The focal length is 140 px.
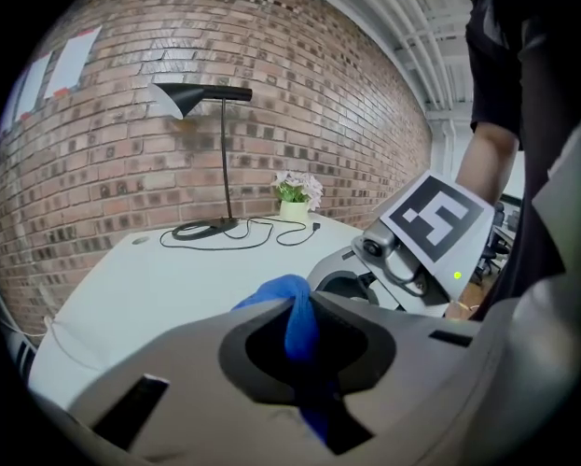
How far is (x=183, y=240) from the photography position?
346 mm

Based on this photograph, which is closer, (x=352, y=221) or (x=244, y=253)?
(x=244, y=253)

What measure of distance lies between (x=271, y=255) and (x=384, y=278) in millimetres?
243

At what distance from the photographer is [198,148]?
39.2 centimetres

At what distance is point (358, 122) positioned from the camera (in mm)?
683

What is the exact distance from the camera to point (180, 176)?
1.309ft

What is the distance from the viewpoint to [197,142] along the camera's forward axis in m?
0.38

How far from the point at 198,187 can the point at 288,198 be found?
337 millimetres

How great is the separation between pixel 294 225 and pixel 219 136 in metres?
0.42

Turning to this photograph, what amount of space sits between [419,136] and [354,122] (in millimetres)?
1734

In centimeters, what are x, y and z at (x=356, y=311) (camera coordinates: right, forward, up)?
(3.7, 6.9, -4.5)

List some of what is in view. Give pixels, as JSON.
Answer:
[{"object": "blue cloth", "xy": [292, 314]}]

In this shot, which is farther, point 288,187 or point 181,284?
point 288,187

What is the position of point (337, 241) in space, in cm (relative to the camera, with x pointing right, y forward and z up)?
(13.3, 38.9, -2.5)

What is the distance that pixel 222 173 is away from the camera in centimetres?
46.6

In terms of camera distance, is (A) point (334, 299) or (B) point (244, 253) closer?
(A) point (334, 299)

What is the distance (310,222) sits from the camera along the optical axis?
541 millimetres

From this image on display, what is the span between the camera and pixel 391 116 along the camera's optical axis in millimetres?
827
